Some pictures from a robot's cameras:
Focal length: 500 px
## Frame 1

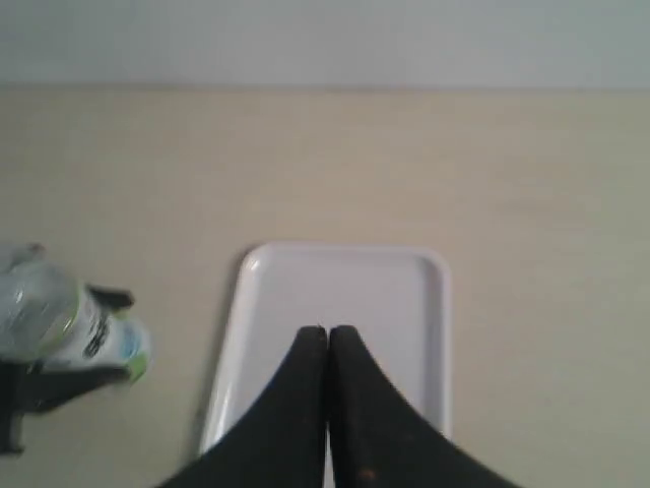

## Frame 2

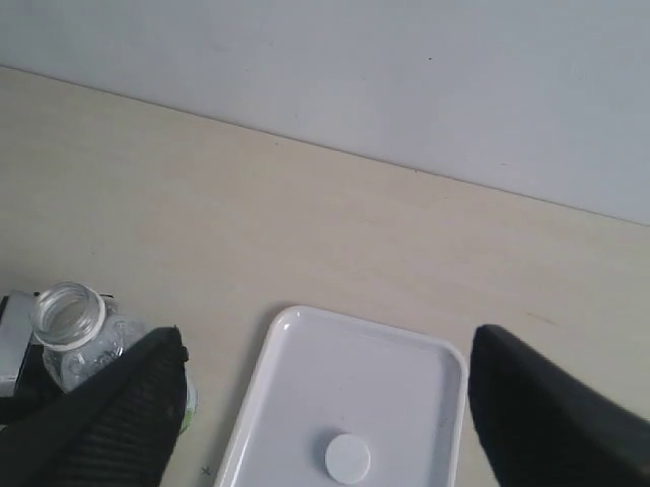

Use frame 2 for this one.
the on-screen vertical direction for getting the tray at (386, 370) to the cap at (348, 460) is down
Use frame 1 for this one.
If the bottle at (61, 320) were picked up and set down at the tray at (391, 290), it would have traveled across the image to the right.
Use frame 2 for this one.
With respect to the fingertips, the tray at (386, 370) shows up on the right side of the frame.
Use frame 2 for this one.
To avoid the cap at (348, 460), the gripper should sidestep left.
